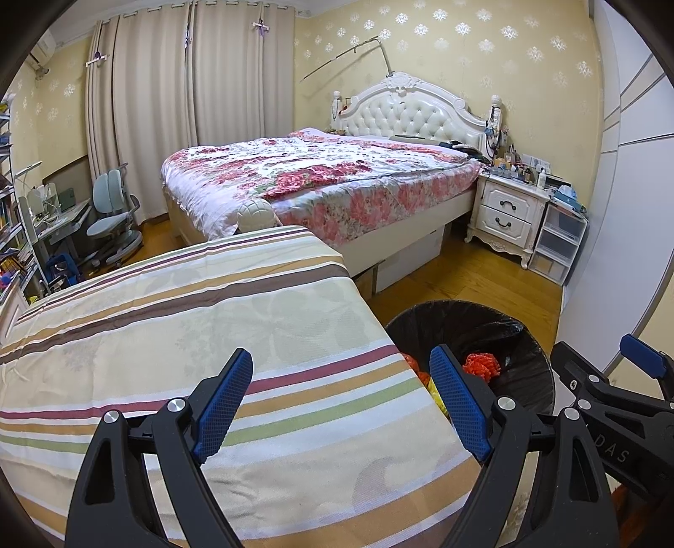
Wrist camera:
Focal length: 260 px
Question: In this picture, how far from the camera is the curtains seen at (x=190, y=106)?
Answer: The curtains seen at (x=190, y=106) sits about 1.82 metres away.

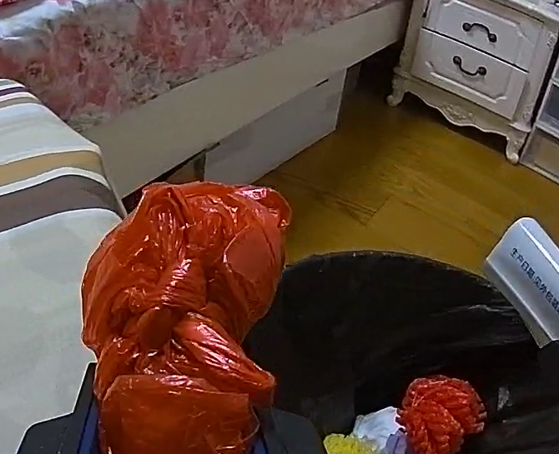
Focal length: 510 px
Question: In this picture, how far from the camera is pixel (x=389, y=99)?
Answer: Pixel (x=389, y=99) sits about 1.83 metres away.

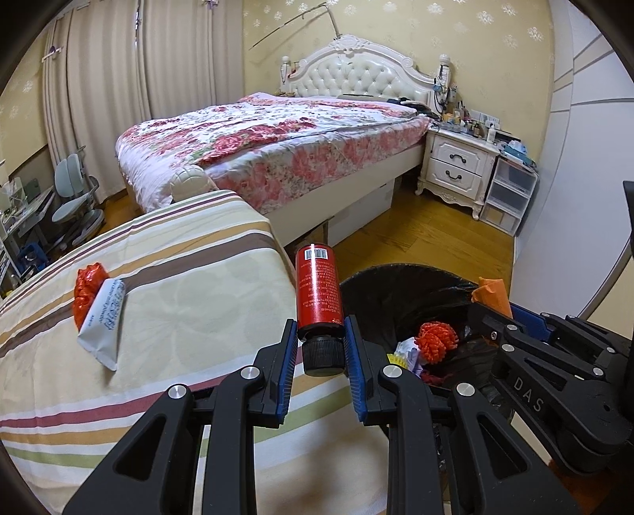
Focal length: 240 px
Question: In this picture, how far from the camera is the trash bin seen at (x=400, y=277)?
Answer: The trash bin seen at (x=400, y=277) sits about 0.33 metres away.

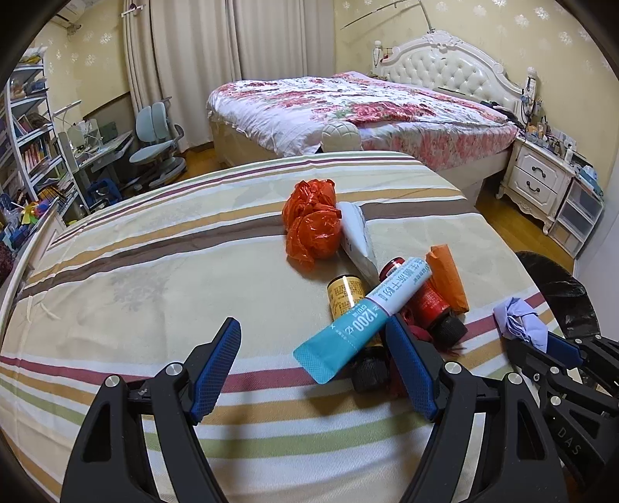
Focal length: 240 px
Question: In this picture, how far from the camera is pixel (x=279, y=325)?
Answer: Pixel (x=279, y=325) sits about 0.15 metres away.

